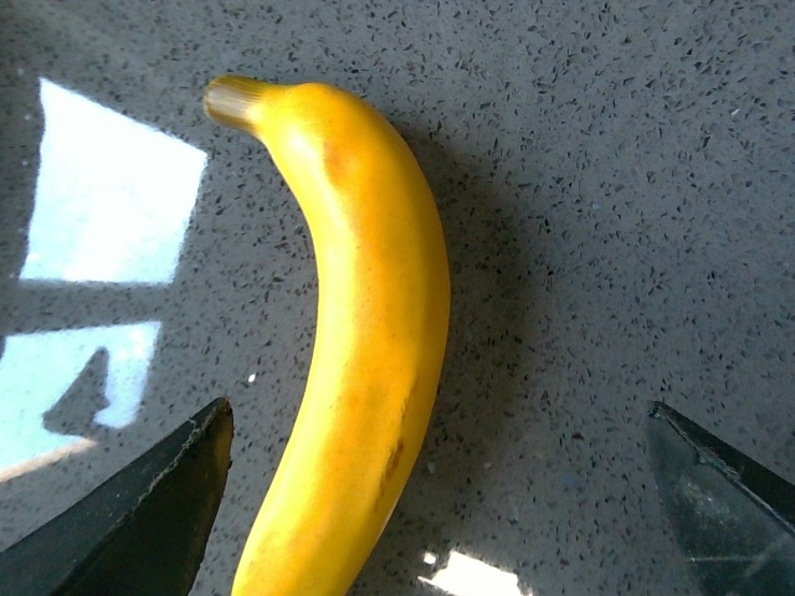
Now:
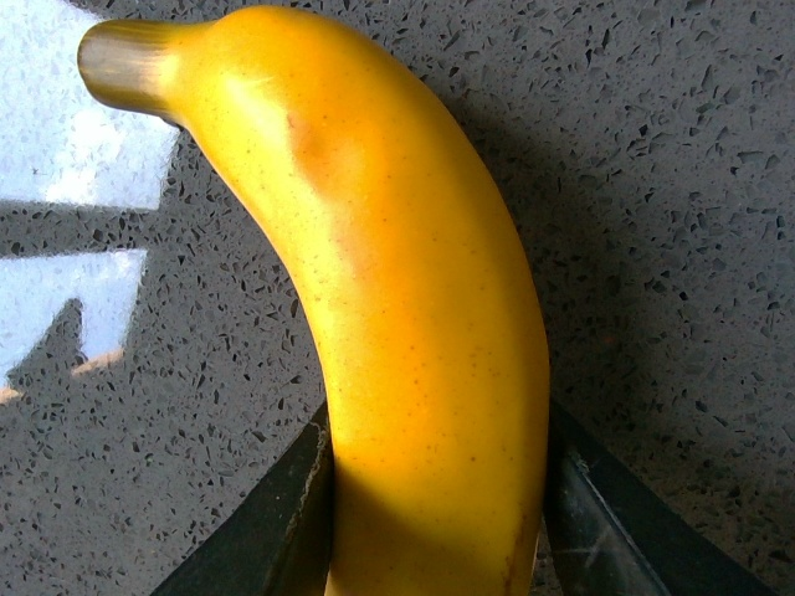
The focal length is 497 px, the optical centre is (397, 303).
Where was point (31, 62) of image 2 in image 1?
[107, 155]
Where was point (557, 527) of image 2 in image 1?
on the gripper
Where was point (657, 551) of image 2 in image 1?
on the gripper
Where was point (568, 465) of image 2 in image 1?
on the gripper
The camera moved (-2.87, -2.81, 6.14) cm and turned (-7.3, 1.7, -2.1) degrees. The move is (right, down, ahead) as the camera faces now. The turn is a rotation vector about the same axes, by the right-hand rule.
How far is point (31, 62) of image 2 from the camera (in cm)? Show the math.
Same point in image 1: (107, 155)
Lens distortion: small
Corrected for the turn = (107, 155) rotated by (7.3, -1.7, 2.1) degrees = (79, 68)
Shift in x = 79 - 31 = 48 px
Pixels from centre = 79 - 397 = -318 px
Depth = (focal length * move right - pixels from centre * move ahead) / shift = (497 * (-2.87) - (-318) * 6.14) / 48 = (-1426.39 - (-1952.52)) / 48 = 526.13 / 48 = 11.0 cm
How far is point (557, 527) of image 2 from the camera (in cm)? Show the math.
Same point in image 1: it moves with the camera, so can't triangulate
Estimated depth ~ 8.5 cm
